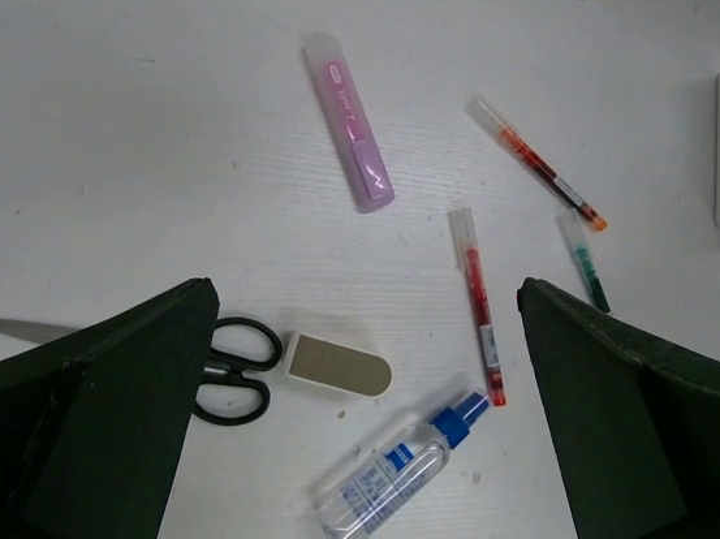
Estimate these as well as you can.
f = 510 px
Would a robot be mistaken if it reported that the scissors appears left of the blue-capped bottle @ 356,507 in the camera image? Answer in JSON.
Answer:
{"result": "no"}
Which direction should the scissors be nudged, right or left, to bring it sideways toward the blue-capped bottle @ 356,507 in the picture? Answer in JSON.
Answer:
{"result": "right"}
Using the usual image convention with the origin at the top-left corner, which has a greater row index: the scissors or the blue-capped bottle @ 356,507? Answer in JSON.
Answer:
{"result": "the blue-capped bottle"}
